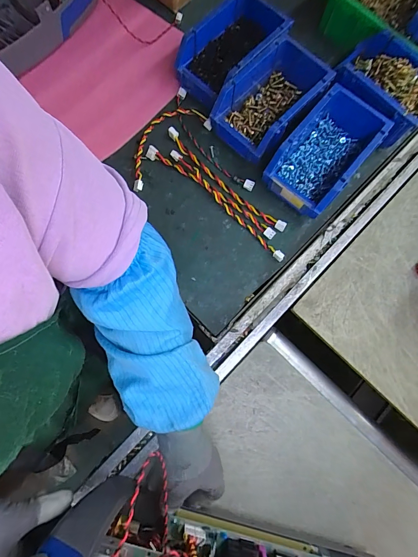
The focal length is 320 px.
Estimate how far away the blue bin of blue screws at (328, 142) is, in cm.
47.9
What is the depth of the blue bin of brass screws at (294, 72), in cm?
48.7
